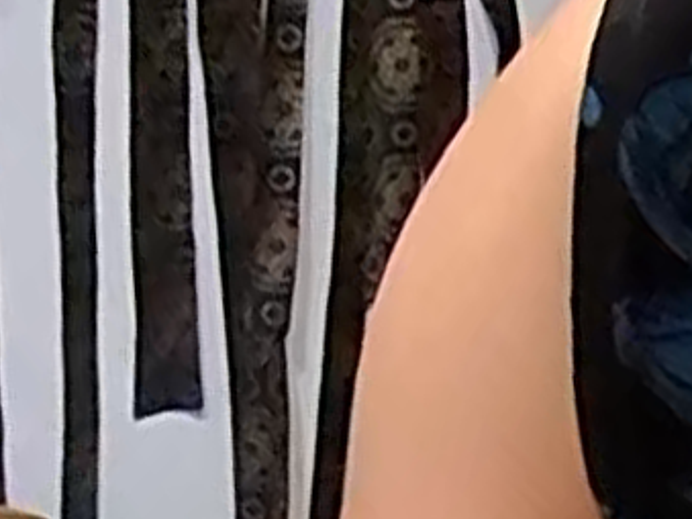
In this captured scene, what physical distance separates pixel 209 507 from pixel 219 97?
0.987 feet

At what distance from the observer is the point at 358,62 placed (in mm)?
1060

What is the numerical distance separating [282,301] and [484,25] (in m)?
0.25

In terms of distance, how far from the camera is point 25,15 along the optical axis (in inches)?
36.64

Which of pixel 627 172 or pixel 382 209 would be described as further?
pixel 382 209

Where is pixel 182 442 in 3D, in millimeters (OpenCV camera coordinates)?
(-117, 131, 1057)

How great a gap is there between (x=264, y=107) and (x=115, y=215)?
5.03 inches

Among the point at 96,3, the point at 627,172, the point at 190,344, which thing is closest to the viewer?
the point at 627,172

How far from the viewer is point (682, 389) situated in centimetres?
24.2

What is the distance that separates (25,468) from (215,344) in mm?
165

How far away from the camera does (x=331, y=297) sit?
3.555 ft

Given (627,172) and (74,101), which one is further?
(74,101)

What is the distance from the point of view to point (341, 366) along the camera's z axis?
3.682 ft

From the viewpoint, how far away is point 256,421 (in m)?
1.06

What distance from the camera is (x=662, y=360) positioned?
0.799ft

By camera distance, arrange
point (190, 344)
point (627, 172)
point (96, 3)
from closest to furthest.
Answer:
point (627, 172) < point (96, 3) < point (190, 344)

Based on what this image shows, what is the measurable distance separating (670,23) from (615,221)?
0.109 ft

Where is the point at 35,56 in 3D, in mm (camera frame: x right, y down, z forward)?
(-199, -130, 941)

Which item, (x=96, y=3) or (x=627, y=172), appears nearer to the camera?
(x=627, y=172)

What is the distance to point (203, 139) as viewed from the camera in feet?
3.31

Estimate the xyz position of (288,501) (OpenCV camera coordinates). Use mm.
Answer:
(-43, 181, 1102)

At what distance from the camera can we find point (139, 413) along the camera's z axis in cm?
102.9

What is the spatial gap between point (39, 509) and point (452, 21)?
458mm
